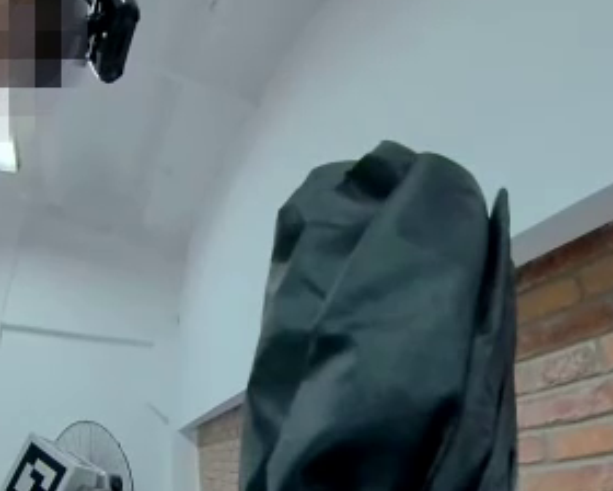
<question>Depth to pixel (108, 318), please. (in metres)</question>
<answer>2.640</answer>
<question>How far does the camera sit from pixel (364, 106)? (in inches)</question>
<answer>35.0</answer>
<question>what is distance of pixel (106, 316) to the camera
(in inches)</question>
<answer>103.9</answer>
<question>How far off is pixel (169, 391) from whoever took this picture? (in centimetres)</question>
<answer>252.6</answer>
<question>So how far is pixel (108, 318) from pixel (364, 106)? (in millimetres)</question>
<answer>2674</answer>
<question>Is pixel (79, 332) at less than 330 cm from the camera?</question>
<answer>yes</answer>
